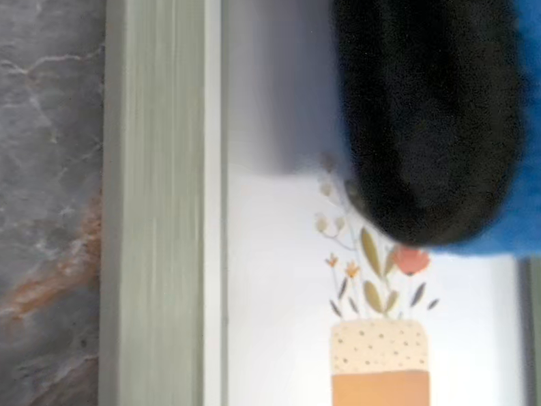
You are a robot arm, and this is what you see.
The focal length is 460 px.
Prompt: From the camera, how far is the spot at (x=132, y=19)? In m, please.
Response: 0.101 m

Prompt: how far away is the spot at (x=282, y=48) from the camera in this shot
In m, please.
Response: 0.126 m

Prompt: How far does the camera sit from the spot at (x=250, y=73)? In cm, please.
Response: 12.0 cm

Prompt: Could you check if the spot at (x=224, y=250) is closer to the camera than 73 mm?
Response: no

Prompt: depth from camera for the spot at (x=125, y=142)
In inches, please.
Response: 3.7 in

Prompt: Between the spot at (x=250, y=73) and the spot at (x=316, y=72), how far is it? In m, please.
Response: 0.019 m

